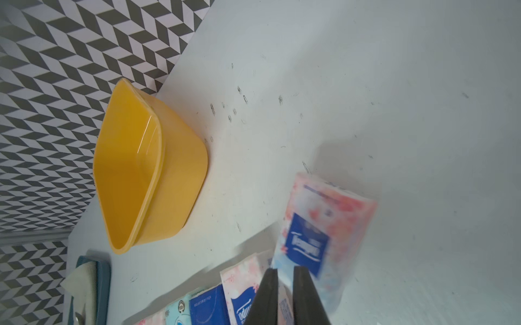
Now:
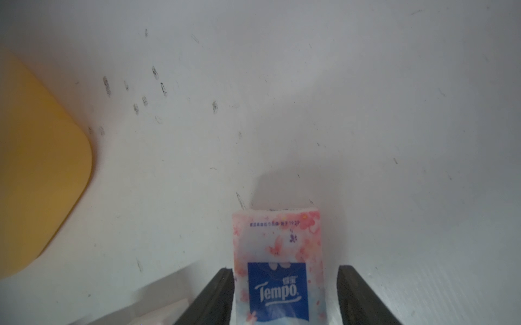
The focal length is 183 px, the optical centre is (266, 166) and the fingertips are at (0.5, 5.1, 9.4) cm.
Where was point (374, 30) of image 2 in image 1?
out of view
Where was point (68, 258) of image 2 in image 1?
[198, 226]
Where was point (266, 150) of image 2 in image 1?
[325, 121]
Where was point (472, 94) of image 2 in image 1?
out of view
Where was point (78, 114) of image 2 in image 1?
[198, 132]
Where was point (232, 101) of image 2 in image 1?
[293, 91]
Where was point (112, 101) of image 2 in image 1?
[216, 118]
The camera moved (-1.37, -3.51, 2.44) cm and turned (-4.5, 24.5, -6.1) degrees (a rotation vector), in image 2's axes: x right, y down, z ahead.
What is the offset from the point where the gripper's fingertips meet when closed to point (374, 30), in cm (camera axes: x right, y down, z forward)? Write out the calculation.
Same point in image 1: out of view, so can't triangulate
Estimated depth: about 13.0 cm
Right of the camera: about 7.7 cm
Down from the camera: about -9.1 cm
From the fingertips = (right, down, depth) - fingertips = (7.7, -9.1, 13.0) - (0.5, 5.1, 9.4) = (7.2, -14.2, 3.6) cm
Between the fingers? no
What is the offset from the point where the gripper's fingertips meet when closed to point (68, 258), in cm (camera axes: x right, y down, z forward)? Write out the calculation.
Same point in image 1: (198, 226)
Lens distortion: small
With the camera's turn undone = (198, 226) rotated by (4.5, -24.5, 6.1) degrees = (79, 212)
Disparity in y = 212 - 258 = -46 px
Pixels from centre = 212 - 166 = 46 px
Depth = (focal length * move down - pixels from centre * move ahead) / disparity = (183 * (-3.51) - 46 * 2.44) / (-46) = (-642.33 - 112.24) / (-46) = -754.57 / (-46) = 16.4 cm
Right of the camera: about -17.9 cm
Down from the camera: about 7.7 cm
From the fingertips = (right, down, depth) - fingertips = (-17.9, 7.7, 16.4) - (0.5, 5.1, 9.4) = (-18.4, 2.6, 7.0) cm
Between the fingers? no
